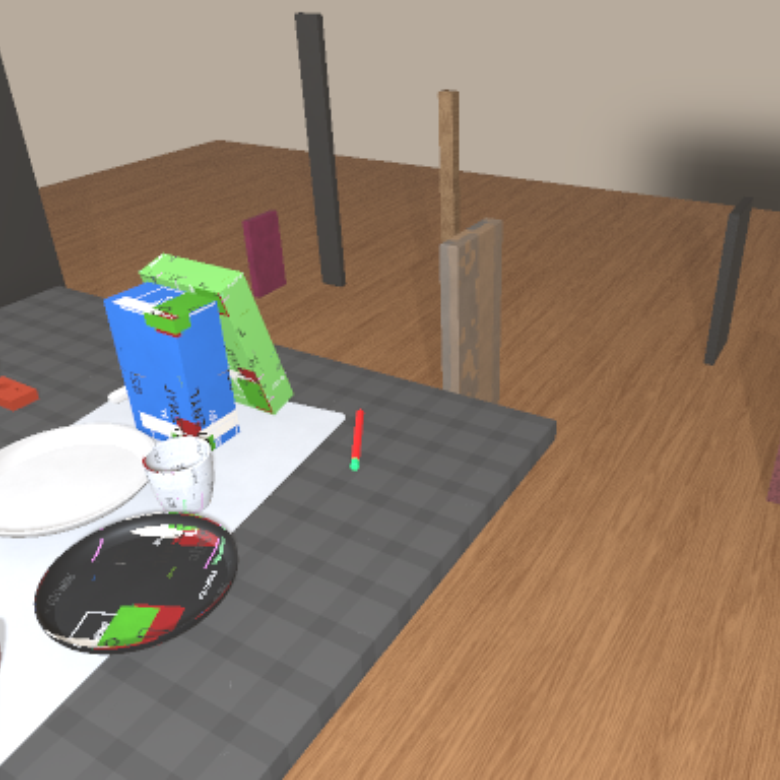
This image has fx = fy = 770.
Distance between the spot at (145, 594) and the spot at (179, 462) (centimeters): 16 cm
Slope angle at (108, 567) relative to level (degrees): 0°
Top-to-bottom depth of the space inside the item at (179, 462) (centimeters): 6 cm
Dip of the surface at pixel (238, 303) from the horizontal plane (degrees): 90°
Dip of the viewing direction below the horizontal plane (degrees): 30°
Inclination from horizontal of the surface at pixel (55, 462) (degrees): 0°
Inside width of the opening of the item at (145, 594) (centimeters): 16 cm
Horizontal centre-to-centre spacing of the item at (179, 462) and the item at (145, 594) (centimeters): 12 cm
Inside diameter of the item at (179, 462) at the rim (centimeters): 6 cm
